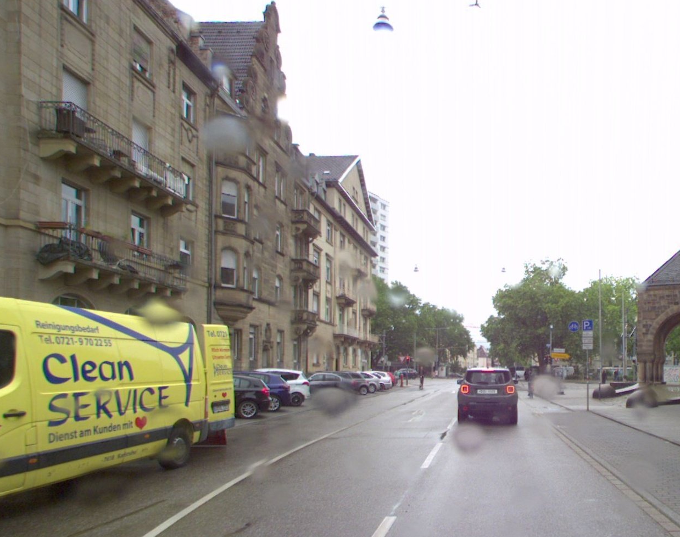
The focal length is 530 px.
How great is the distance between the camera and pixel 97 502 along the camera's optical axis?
24.7 ft

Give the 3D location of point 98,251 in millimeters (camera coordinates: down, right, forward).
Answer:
(-315, -7792, 21376)

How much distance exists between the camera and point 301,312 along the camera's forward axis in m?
40.5

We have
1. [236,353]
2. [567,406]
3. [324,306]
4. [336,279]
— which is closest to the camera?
[567,406]

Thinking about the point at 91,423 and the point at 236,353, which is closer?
the point at 91,423

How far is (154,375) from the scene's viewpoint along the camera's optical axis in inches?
355

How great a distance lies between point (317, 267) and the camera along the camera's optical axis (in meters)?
43.4

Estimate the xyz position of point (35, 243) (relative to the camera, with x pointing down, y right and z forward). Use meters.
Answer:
(-0.46, -8.74, 19.51)

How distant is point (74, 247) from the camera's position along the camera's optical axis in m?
19.5

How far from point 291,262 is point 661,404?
27805 mm

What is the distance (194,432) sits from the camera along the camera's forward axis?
391 inches

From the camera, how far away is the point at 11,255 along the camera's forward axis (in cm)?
1882

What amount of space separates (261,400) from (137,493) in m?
10.4

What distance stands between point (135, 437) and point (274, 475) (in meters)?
2.01

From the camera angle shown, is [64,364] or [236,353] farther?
[236,353]

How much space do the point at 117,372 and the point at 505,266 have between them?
33973 millimetres

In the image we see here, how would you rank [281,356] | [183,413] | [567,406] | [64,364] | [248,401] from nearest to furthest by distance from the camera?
[64,364] < [183,413] < [248,401] < [567,406] < [281,356]

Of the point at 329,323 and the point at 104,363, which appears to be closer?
the point at 104,363

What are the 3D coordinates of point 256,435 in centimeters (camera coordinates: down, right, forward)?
(402, -197, 1342)

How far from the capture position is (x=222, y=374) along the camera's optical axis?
11.1 meters

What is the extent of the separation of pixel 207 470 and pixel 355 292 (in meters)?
51.1

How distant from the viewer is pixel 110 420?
7.96m

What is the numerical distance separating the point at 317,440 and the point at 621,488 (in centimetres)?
760
